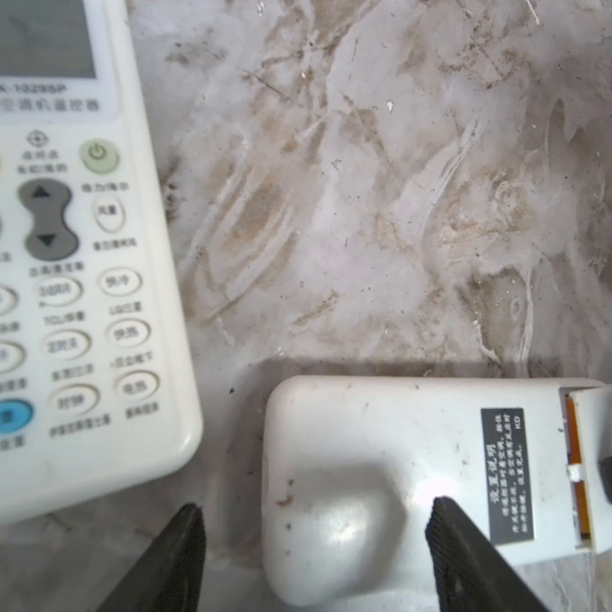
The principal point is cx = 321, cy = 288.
With the camera at the origin and axes x forward, y left, z up, what are the coordinates of the green button in cm?
Answer: (9.2, 5.2, 3.5)
what's the x/y/z offset of the black label from the fingertips in cm? camera axes: x forward, y left, z up
Answer: (2.8, -6.0, 1.7)
so where's the face-up white plastic remote relative to the camera? x, y, z please, in cm, axes x forward, y left, z up.
Answer: (8.3, 5.4, -1.5)
